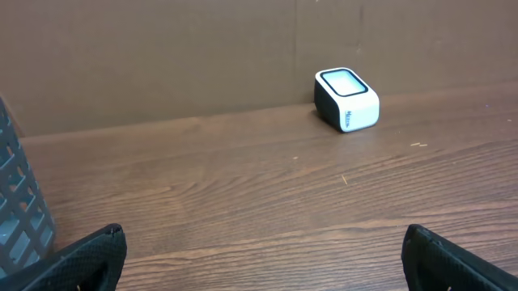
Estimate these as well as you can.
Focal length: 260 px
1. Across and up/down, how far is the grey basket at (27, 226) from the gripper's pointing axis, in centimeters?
left 20.8 centimeters and down 9.6 centimeters
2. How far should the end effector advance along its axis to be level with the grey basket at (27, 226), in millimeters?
107 millimeters
